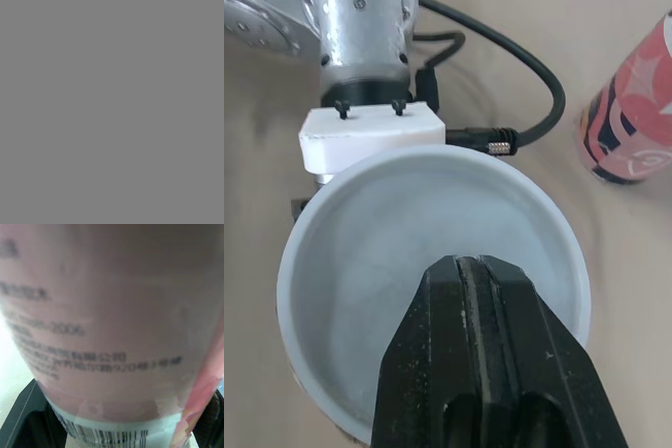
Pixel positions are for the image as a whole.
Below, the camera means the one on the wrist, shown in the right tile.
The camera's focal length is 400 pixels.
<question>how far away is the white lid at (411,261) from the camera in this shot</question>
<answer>10.4 cm</answer>
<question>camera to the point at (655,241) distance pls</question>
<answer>26.6 cm</answer>
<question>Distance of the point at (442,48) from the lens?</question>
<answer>27.8 cm</answer>
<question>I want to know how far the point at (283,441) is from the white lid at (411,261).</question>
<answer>14.7 cm</answer>
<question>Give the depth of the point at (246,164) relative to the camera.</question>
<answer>22.8 cm</answer>
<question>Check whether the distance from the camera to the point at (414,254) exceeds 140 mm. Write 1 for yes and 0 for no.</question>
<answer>0</answer>
